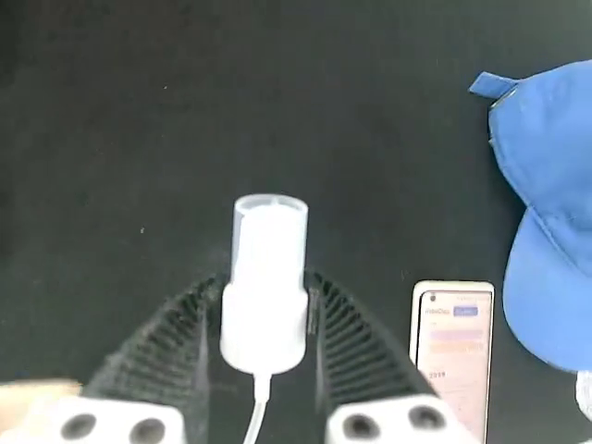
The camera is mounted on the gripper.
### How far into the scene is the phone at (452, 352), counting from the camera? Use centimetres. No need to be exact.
33cm

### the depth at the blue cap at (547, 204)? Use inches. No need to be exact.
13in

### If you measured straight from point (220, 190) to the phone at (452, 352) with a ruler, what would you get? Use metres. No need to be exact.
0.22m

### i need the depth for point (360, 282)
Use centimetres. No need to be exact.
30cm

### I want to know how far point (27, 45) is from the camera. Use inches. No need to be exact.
9in

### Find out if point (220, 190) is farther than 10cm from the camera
yes

